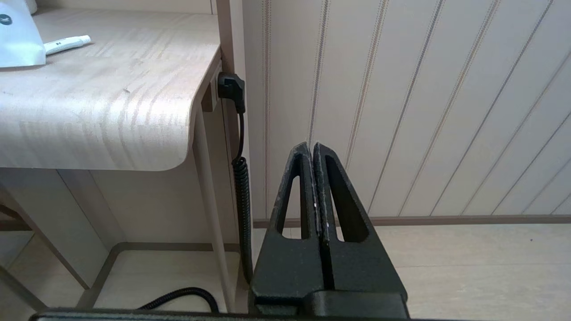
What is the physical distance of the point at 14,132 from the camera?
0.809 ft

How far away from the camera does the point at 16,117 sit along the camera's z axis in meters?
0.247

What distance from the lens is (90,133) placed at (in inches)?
9.78

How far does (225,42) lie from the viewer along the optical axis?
0.374 metres

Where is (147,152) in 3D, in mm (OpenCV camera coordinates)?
(-123, -8, 253)

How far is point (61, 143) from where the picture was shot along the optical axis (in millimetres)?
248

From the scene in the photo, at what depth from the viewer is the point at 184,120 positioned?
25.5 centimetres

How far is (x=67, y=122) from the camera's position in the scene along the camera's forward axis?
24.8 cm

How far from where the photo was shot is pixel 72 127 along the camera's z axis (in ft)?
0.813

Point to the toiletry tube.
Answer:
(67, 43)
